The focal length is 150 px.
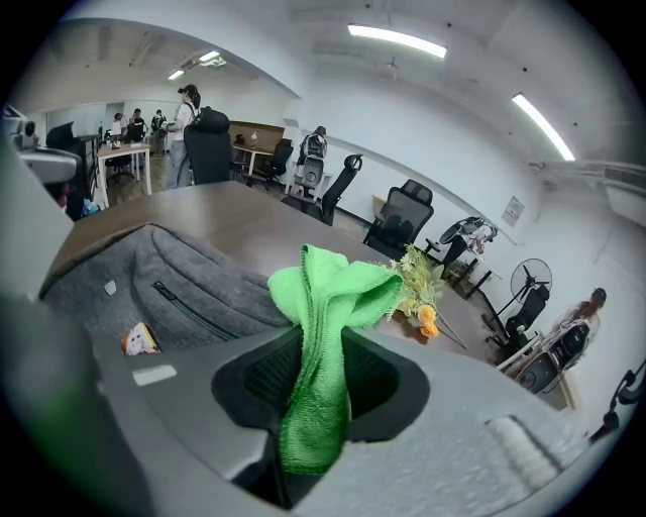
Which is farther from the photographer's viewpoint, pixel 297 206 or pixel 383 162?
pixel 383 162

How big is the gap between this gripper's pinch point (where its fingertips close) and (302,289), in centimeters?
2.8

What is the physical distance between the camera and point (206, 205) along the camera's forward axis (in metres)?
0.412

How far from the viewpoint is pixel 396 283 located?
0.370 feet

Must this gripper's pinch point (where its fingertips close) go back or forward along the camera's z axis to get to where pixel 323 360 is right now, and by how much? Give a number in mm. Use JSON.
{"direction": "back", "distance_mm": 26}

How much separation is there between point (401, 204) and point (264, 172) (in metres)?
3.104

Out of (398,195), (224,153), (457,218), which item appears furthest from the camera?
(457,218)

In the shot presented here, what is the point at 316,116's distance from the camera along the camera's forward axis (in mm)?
2592

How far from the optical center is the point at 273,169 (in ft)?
10.244

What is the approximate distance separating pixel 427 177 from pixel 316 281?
3.337 m

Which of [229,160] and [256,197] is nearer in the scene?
[256,197]

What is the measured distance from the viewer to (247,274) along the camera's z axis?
7.73 inches

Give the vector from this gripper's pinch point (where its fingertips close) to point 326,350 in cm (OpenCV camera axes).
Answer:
(0.9, 0.5, -2.5)

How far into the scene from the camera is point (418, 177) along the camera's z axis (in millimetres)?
2478

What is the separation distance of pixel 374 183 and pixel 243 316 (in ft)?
10.764

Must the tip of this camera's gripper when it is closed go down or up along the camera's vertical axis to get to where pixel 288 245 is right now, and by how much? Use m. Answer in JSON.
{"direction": "up", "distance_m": 0.072}

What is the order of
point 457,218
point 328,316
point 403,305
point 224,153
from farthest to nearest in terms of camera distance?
point 457,218 > point 224,153 > point 403,305 > point 328,316

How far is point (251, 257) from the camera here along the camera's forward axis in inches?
12.17

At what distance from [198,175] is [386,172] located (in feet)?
9.836

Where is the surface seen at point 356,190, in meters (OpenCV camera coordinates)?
(0.704, -1.322, 3.047)

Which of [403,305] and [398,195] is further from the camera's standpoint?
[398,195]

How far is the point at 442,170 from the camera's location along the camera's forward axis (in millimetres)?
2203

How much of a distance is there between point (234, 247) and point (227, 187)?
0.448 meters

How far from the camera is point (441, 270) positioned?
12.31 inches

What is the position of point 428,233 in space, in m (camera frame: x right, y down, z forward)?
(2.190, -0.402, 2.808)

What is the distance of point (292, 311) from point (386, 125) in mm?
3456

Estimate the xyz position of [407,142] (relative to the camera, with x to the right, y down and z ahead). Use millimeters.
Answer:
(1554, -2042, 2258)
